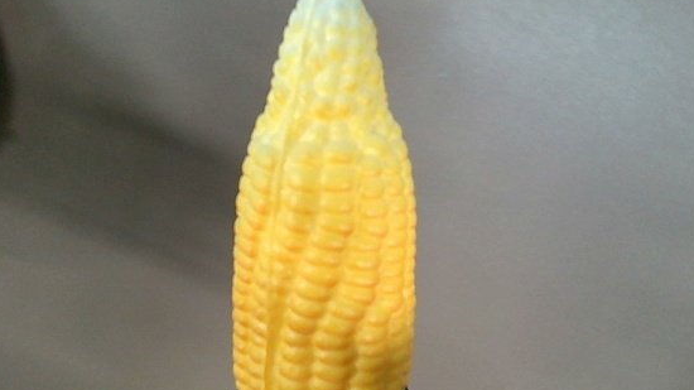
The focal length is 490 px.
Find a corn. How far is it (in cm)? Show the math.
Location: (323, 282)
Edge pixels: (234, 238), (414, 241)
Size in pixels = sqrt((414 - 234)^2 + (241 - 238)^2) = 180 px
Actual size: about 3.9 cm
Distance from the camera = focal length * actual size / size in pixels = 490 * 3.9 / 180 = 10.6 cm
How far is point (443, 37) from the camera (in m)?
0.33
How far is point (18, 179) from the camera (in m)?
0.41
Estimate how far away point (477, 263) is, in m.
0.39
